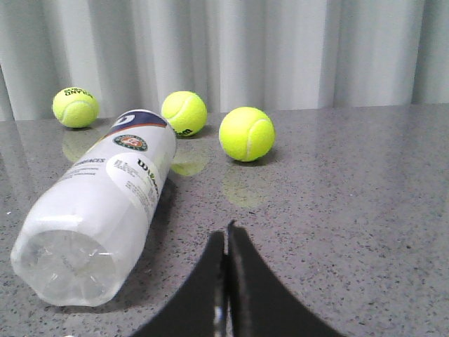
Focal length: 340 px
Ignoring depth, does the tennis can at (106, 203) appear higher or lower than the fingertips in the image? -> higher
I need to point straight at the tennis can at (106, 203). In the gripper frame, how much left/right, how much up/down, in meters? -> left: 0.073 m / down: 0.027 m
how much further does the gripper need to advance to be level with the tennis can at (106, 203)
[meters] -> 0.088 m
